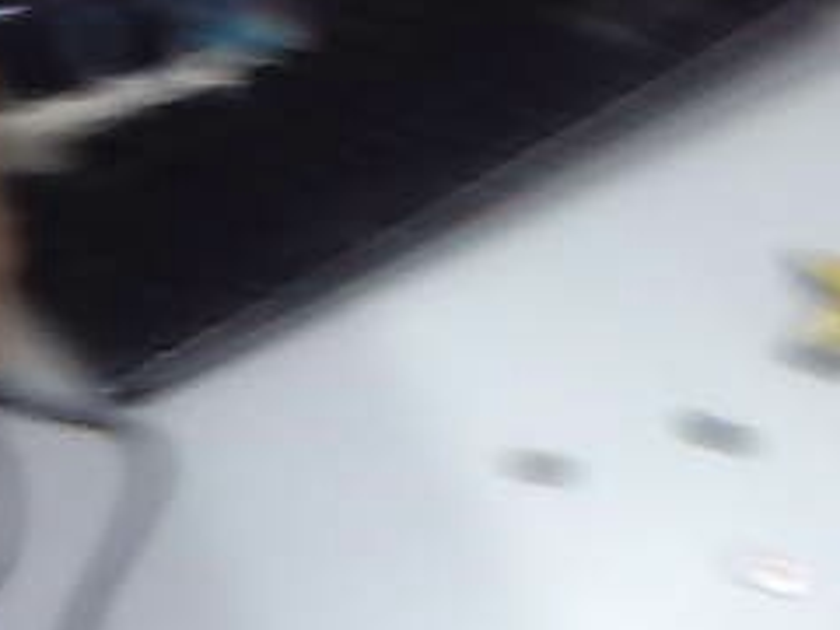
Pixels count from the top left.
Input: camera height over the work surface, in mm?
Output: Roughly 466 millimeters
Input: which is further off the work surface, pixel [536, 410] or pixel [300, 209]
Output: Pixel [300, 209]
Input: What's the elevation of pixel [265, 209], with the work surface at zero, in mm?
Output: Roughly 33 millimeters
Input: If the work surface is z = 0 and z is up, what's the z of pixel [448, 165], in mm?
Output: Roughly 32 millimeters
